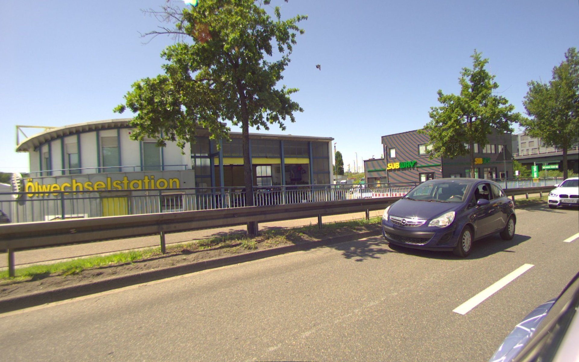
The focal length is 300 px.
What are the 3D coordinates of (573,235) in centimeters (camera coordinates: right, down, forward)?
(717, 139, 747)

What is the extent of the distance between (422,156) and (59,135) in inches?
1277

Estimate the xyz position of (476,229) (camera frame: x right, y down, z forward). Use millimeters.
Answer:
(3773, 993, 5926)

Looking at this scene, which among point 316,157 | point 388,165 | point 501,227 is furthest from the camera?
point 388,165

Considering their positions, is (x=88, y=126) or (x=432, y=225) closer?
(x=432, y=225)

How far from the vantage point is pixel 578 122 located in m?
18.5

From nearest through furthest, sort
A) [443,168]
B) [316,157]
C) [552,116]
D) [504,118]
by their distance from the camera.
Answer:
[504,118] → [552,116] → [316,157] → [443,168]

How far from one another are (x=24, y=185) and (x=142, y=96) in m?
16.8

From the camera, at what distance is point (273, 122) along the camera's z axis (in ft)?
31.4

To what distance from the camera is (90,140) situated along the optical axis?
17.6 m

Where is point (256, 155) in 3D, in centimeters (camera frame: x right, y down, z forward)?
(-229, -168, 2390)

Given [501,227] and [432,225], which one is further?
[501,227]

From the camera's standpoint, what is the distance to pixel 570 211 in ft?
40.0

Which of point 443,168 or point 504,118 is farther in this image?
point 443,168

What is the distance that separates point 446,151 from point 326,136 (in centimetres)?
1362

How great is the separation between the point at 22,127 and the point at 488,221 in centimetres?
2574

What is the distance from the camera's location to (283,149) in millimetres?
25216

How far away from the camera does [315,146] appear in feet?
90.2

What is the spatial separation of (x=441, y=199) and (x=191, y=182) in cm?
1476

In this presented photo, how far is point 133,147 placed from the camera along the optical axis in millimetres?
17932

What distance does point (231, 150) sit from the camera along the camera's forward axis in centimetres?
2276

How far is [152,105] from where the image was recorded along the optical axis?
6775 mm

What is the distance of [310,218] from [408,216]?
16.8 feet
